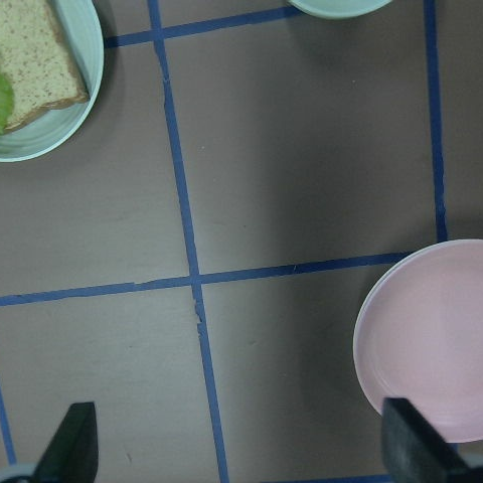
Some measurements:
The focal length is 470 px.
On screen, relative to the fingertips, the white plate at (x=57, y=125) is higher.
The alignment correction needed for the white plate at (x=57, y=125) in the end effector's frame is 0.155 metres to the left and 0.139 metres up.
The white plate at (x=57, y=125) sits 0.379 metres from the gripper's fingertips.
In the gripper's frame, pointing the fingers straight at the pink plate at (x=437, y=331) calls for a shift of 0.215 metres to the right and 0.061 metres down.
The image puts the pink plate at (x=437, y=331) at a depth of 0.453 metres.
